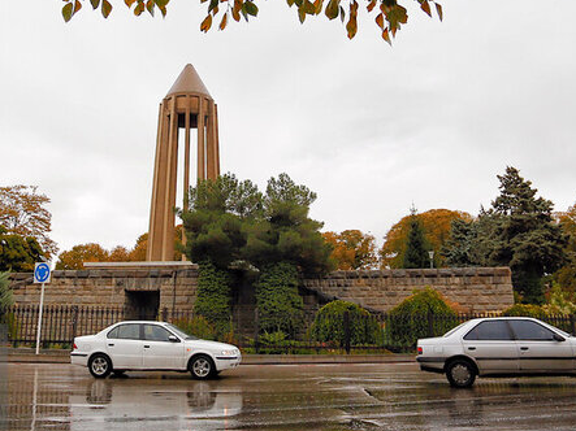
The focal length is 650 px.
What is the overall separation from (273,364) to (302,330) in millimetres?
6070

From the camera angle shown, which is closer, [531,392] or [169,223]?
[531,392]

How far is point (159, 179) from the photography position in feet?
122

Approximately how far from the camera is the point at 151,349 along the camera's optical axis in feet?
50.7

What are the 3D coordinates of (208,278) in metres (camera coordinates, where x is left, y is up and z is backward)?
(3.41, -2.57, -27.63)

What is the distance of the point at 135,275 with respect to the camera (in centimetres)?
3050

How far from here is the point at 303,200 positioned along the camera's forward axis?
2815cm

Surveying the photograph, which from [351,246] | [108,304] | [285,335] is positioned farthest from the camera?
[351,246]

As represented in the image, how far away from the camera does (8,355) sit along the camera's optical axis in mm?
19839

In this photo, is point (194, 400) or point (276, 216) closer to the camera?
point (194, 400)

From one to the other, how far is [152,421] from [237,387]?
483cm

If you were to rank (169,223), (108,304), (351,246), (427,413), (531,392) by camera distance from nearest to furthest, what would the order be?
(427,413) < (531,392) < (108,304) < (169,223) < (351,246)

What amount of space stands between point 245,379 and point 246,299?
12.3 meters

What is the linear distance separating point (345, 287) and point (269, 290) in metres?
4.12

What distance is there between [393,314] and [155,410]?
51.2 feet

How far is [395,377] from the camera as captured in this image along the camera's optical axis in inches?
650

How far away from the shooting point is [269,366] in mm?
19954

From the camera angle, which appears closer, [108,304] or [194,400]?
[194,400]

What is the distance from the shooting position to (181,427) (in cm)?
841

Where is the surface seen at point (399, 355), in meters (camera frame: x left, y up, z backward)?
(-3.66, -4.65, -23.80)

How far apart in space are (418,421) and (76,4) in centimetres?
704

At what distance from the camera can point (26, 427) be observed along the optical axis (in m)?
8.04

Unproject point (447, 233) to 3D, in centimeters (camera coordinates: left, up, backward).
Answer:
(-1470, -136, -6475)
